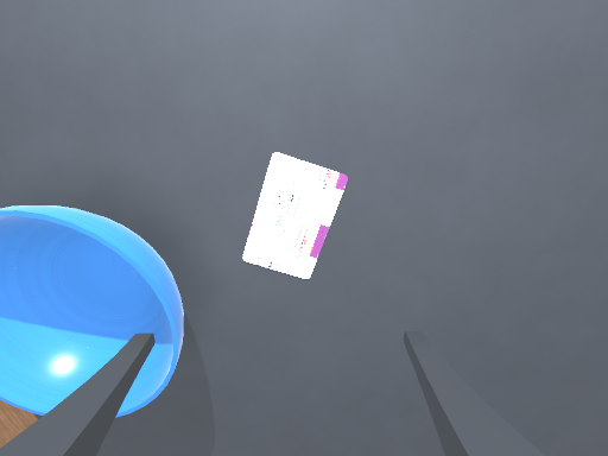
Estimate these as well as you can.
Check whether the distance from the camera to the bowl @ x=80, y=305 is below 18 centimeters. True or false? false
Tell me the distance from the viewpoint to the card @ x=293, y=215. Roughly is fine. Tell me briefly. The card @ x=293, y=215 lies at roughly 23 centimeters from the camera.
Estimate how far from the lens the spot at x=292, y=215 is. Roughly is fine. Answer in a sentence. In camera coordinates, the spot at x=292, y=215 has a depth of 23 centimeters.
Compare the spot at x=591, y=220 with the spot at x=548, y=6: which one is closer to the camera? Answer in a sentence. Comparing the spot at x=591, y=220 with the spot at x=548, y=6, the nearer to the camera is the spot at x=548, y=6.
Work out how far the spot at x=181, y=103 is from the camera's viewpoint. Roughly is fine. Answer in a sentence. In this image, the depth of the spot at x=181, y=103 is roughly 21 centimeters.
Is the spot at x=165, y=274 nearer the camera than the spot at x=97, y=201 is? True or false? true
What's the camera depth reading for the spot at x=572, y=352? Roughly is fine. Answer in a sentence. The camera sees the spot at x=572, y=352 at a depth of 28 centimeters.
